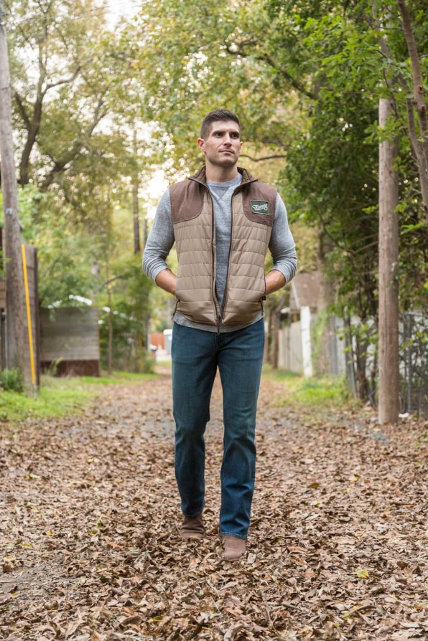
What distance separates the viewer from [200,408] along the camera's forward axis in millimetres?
4262

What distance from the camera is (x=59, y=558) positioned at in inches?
171

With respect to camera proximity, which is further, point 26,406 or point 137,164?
point 137,164

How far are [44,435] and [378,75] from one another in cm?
542

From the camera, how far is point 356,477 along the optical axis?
21.7 feet

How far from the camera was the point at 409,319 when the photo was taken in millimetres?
10094

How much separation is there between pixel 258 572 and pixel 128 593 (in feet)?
2.15

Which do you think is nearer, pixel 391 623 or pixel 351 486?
pixel 391 623

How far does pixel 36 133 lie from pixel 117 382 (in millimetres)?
7275

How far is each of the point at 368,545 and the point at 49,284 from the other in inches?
671

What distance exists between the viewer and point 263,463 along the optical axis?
774cm

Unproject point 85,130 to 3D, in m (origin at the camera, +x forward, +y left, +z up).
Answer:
(23.03, 3.70, 5.48)

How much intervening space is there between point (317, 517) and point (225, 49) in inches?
460

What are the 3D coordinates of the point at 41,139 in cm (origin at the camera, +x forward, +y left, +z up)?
(2262, 487, 512)

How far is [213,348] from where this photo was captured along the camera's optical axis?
4172 mm

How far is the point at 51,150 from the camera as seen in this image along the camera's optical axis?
22562mm

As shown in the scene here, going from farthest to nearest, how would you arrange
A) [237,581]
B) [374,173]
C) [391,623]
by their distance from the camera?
[374,173] > [237,581] > [391,623]

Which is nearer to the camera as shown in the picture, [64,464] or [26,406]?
[64,464]

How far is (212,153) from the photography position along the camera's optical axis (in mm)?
4219

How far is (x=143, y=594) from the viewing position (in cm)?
363

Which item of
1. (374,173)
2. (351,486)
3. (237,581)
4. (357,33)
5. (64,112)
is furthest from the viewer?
(64,112)

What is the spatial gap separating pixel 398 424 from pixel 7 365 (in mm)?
6441

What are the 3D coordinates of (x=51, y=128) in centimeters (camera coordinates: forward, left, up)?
(2264, 459, 543)
